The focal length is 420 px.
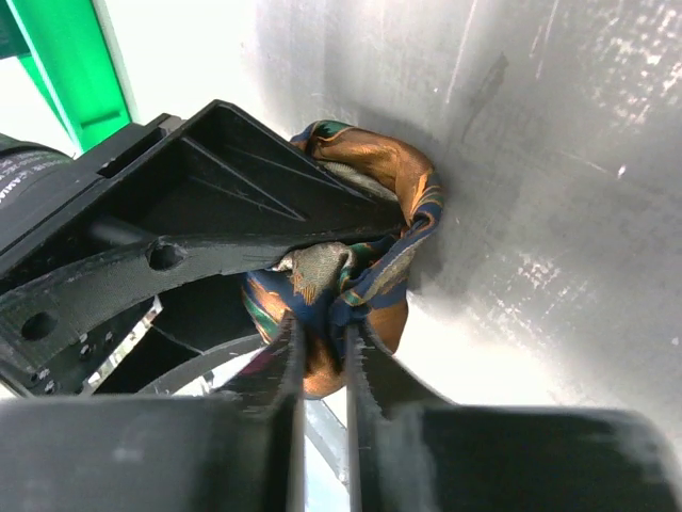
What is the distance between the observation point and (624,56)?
0.265 feet

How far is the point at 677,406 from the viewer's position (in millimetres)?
105

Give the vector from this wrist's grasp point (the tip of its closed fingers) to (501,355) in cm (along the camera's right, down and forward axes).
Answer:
(6.1, 1.4, 0.0)

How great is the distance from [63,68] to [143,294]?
1.255 feet

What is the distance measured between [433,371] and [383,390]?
11.9 cm

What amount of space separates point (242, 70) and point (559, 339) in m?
0.183

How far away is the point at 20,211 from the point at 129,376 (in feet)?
0.219

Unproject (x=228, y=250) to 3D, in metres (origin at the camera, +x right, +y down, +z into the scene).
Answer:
(-0.032, -0.003, 0.119)

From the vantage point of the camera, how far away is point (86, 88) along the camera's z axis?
15.92 inches

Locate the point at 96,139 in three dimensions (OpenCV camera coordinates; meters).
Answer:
(-0.261, -0.128, 0.441)

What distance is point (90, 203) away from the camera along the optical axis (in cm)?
11.0

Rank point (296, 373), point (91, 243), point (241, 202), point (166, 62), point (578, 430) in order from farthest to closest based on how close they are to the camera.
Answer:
point (166, 62), point (241, 202), point (91, 243), point (296, 373), point (578, 430)

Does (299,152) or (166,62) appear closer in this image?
(299,152)

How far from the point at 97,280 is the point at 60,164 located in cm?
5.3

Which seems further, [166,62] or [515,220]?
[166,62]

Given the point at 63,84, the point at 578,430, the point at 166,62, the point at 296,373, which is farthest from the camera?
the point at 63,84

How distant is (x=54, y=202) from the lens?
0.361 feet

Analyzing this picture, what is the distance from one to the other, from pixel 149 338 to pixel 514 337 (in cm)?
13.0

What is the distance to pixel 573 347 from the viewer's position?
4.81 inches

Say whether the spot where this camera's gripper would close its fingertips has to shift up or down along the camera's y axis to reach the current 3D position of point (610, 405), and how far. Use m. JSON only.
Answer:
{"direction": "down", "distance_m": 0.023}

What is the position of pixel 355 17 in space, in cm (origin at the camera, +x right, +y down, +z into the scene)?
(0.5, -7.7, 13.1)

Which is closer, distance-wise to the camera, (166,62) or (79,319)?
(79,319)

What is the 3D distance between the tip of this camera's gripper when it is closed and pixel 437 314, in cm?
4.7

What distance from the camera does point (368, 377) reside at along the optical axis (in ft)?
0.284

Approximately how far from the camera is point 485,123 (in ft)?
0.367

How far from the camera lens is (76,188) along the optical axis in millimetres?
114

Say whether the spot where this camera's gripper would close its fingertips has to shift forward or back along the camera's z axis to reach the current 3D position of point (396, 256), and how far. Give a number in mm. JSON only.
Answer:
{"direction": "back", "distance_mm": 24}
